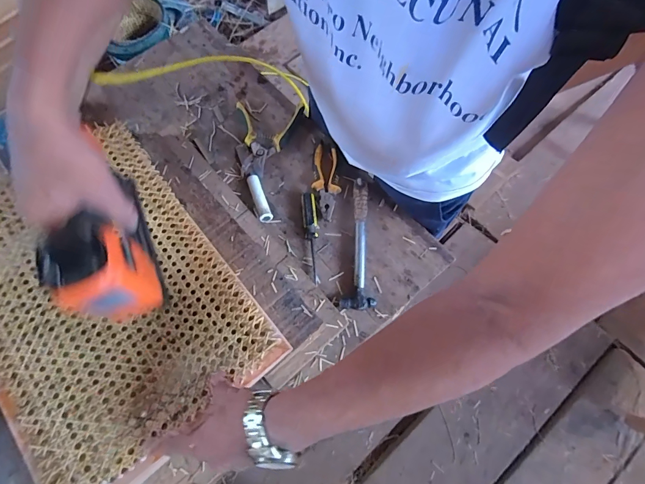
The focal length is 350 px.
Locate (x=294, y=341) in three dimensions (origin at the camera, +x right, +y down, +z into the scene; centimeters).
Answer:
(-3.9, 14.2, 50.0)

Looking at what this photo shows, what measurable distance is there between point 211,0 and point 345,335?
90.25 inches

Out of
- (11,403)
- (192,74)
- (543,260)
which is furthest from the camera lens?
(192,74)

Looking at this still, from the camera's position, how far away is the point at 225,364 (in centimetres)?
45.8

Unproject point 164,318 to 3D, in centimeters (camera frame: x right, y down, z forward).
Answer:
(-21.4, 10.3, 47.8)

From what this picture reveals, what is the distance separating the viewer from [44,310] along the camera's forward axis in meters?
0.464

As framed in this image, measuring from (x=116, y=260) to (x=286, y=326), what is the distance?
268 mm

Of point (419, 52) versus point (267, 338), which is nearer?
point (419, 52)

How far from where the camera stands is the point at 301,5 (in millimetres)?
286

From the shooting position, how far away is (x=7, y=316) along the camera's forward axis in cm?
45.8

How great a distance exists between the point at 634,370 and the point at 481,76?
1.433 m

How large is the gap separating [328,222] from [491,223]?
38.90 inches

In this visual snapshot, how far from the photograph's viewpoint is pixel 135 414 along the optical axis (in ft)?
1.408

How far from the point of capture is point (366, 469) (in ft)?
3.725

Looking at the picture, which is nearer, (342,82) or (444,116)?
(444,116)

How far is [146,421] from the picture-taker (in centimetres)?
42.7

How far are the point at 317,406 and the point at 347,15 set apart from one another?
30.7 centimetres

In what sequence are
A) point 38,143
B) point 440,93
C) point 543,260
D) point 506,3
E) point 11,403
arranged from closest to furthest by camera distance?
point 506,3 → point 543,260 → point 440,93 → point 38,143 → point 11,403

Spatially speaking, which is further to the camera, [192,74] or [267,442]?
[192,74]

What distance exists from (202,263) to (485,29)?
43.4 centimetres

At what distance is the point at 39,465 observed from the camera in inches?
15.49

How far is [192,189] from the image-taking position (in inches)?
23.05

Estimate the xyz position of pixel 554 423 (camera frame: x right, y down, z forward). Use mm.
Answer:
(734, 574, 1111)
